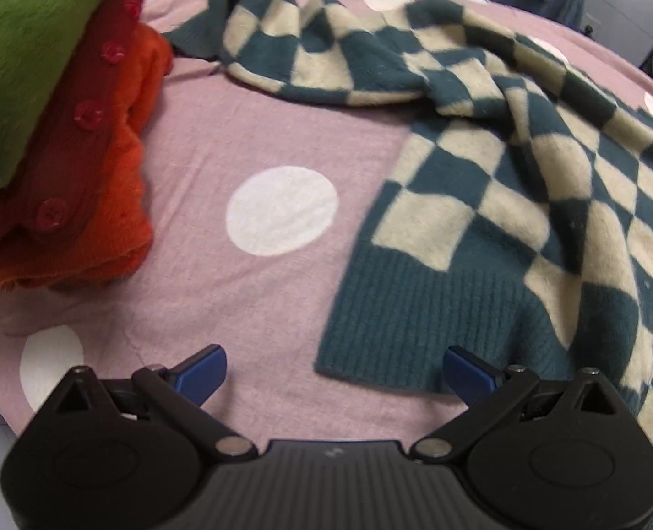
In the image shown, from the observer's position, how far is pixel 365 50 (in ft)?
0.755

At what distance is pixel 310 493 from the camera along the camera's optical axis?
0.162 ft

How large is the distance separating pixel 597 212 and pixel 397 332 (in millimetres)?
144

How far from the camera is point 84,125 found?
0.131 m

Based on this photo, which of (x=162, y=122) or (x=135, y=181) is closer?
(x=135, y=181)

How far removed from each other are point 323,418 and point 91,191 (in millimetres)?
175

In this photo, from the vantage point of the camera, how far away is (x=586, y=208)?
0.162 meters

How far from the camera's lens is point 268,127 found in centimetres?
23.9

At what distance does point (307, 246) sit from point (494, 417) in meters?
0.151

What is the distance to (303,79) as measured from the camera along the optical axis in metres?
0.248

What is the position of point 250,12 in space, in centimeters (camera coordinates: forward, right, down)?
(23.7, -6.8, -22.6)

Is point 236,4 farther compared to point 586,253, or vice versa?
point 236,4

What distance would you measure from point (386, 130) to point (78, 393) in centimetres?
24.2

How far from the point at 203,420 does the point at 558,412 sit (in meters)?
0.087

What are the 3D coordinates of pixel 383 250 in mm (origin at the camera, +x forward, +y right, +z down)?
(198, 33, -8)

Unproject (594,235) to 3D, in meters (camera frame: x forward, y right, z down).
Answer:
(0.156, 0.160, -0.018)

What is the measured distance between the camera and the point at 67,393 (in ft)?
0.231

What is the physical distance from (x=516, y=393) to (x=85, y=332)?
23.2cm

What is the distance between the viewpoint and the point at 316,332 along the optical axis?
183 mm

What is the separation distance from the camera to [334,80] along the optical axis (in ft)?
0.798

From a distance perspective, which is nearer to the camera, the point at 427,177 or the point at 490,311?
the point at 490,311
